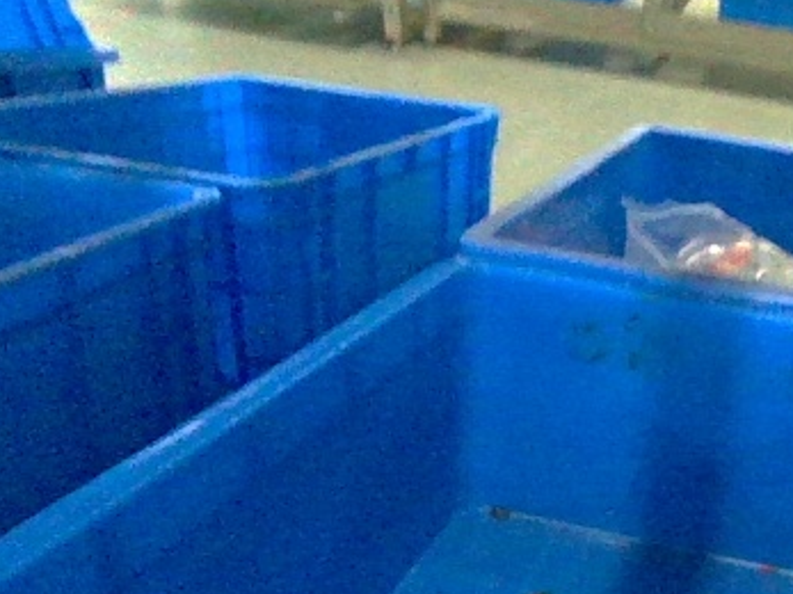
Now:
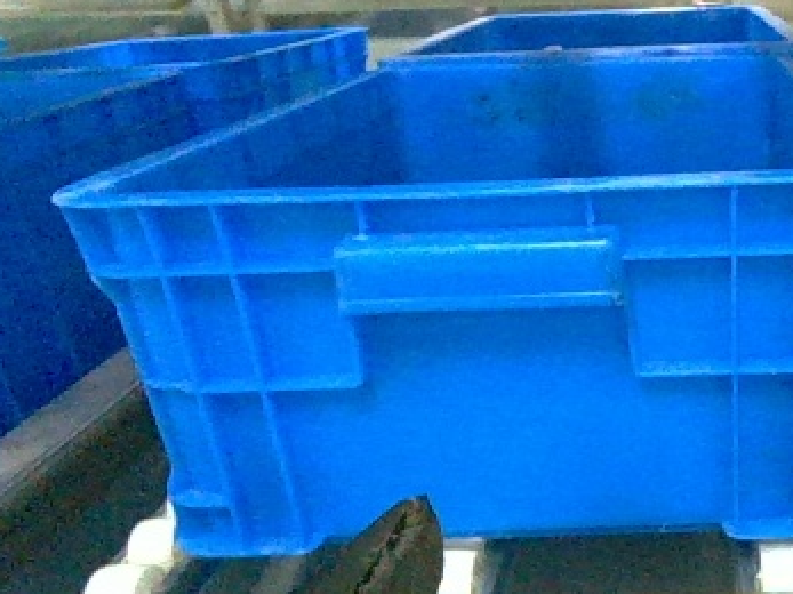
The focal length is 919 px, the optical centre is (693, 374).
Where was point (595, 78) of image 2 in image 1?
[747, 334]
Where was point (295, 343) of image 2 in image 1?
out of view
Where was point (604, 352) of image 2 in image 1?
out of view
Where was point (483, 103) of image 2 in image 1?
[586, 334]
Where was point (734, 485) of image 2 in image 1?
out of view
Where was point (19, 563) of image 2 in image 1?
out of view
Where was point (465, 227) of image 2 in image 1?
out of view
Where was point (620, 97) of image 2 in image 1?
[776, 367]
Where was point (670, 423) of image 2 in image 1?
out of view
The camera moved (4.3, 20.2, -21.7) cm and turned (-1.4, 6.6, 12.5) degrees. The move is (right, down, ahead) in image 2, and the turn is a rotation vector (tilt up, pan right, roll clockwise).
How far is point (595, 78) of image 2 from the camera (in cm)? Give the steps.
In image 1: (747, 334)
Lens distortion: small
Without the rotation = (747, 334) rotated by (1.4, -6.6, -12.5) degrees = (629, 312)
Disparity in y = 312 - 78 = 234 px
Pixels from centre = 312 - 374 = -62 px
Depth = (focal length * move down - pixels from centre * move ahead) / disparity = (919 * 20.2 - (-62) * (-21.7)) / 234 = (18563.8 - 1345.4) / 234 = 17218.4 / 234 = 73.6 cm
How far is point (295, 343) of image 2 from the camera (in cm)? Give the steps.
In image 1: out of view, so can't triangulate
Estimated depth: about 35.0 cm
